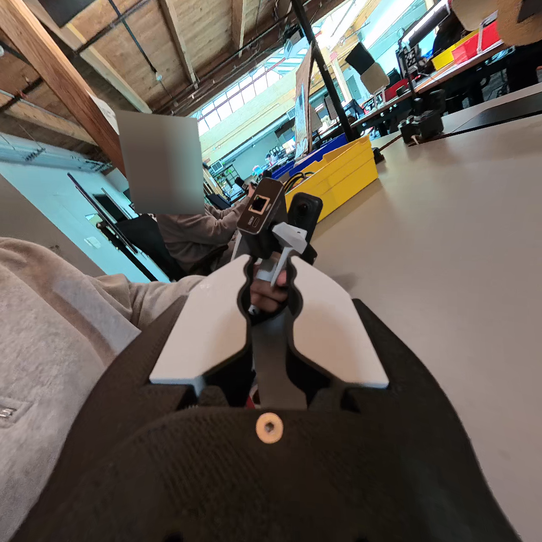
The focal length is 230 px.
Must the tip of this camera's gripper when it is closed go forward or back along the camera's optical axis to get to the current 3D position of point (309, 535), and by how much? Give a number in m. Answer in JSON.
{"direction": "back", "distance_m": 0.108}

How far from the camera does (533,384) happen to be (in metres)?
0.128

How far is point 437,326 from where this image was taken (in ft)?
0.608

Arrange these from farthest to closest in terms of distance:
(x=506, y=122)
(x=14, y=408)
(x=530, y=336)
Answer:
1. (x=506, y=122)
2. (x=14, y=408)
3. (x=530, y=336)

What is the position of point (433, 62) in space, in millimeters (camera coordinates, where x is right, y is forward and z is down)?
(1459, 2042, -1869)

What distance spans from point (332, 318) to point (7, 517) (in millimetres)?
235

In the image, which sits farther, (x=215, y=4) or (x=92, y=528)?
(x=215, y=4)

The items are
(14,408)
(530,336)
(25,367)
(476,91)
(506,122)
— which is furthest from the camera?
(476,91)

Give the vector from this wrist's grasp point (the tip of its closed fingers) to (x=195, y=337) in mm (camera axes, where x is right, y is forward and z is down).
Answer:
(-25, -69, 30)

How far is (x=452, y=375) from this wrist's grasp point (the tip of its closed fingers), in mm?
145

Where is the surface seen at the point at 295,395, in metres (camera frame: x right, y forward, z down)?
(0.022, 0.208, 0.114)

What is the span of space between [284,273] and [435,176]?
36.5 centimetres

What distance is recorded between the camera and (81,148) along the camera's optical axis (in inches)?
192.81

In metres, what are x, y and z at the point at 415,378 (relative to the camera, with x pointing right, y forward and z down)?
(0.042, 0.066, 0.031)

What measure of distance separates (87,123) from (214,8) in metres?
4.161

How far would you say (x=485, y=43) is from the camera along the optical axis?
148.3cm

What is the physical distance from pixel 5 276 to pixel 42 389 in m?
0.139

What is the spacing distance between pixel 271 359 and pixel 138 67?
5.735 m

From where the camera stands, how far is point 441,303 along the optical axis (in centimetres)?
20.0

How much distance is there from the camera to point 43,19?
7.236ft

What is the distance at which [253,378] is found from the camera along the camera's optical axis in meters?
0.259

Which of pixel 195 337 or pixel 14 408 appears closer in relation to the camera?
pixel 195 337

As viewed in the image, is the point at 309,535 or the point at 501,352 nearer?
the point at 309,535

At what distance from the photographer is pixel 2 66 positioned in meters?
2.656

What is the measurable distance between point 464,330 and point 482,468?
0.290ft

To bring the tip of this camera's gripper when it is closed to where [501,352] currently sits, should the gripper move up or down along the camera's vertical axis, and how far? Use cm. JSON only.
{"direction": "down", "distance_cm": 6.0}

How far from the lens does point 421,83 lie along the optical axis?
193.8cm
